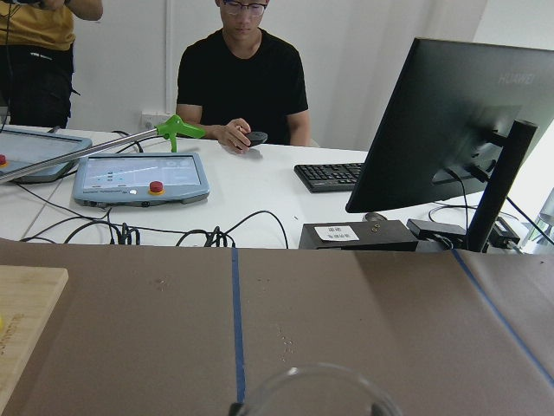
| point (x=509, y=403) depth from viewpoint | 481 millimeters |
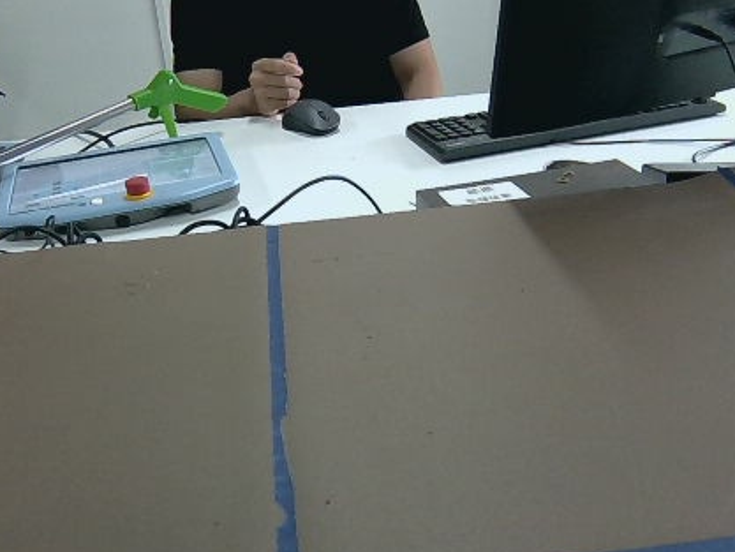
| point (x=515, y=55) depth from viewpoint | 722 millimeters |
